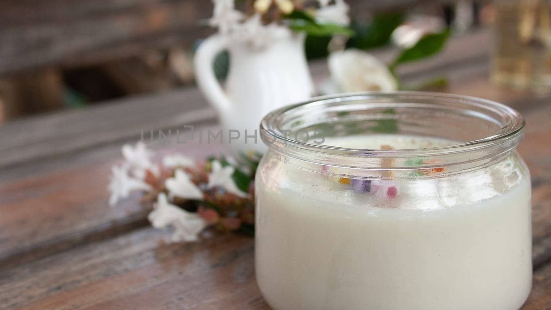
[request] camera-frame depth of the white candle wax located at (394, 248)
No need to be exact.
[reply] 0.31 meters
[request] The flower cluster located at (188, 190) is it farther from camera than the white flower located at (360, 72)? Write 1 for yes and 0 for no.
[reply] 0
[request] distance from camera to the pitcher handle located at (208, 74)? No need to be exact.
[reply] 0.45 meters
